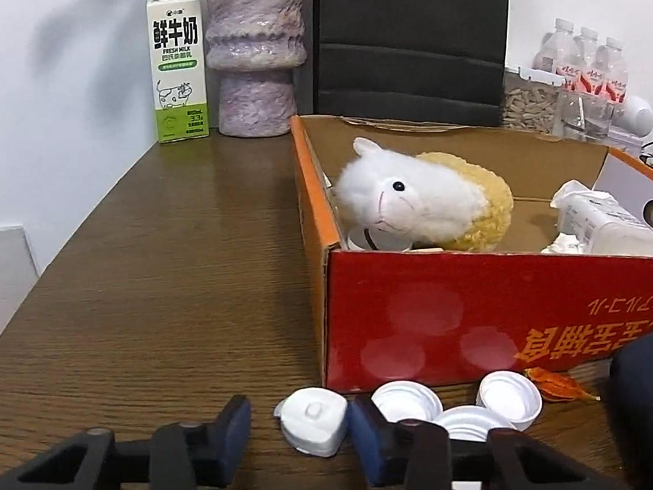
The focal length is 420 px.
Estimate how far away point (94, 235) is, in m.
0.315
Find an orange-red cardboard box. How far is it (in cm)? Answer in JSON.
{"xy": [432, 317], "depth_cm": 15.4}
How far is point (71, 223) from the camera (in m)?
0.716
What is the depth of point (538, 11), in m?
0.501
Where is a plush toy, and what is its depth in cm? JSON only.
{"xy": [435, 199], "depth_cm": 22.6}
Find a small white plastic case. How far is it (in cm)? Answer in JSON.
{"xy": [312, 414], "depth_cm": 15.6}
